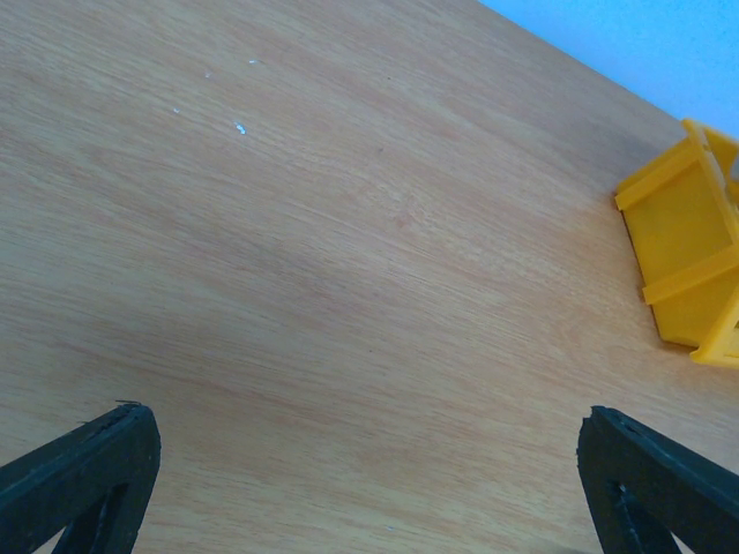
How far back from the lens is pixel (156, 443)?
9.6 cm
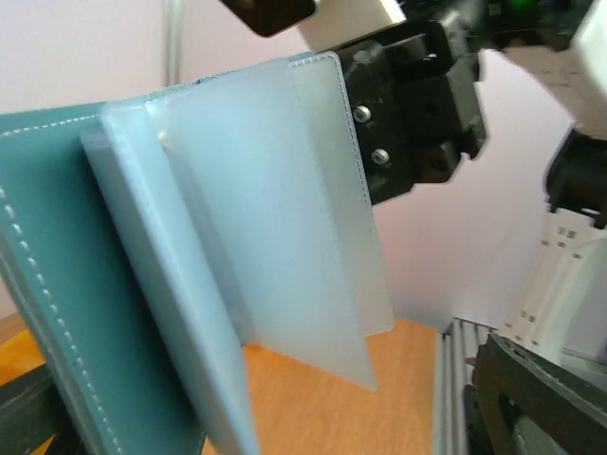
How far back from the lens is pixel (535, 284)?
42.0 cm
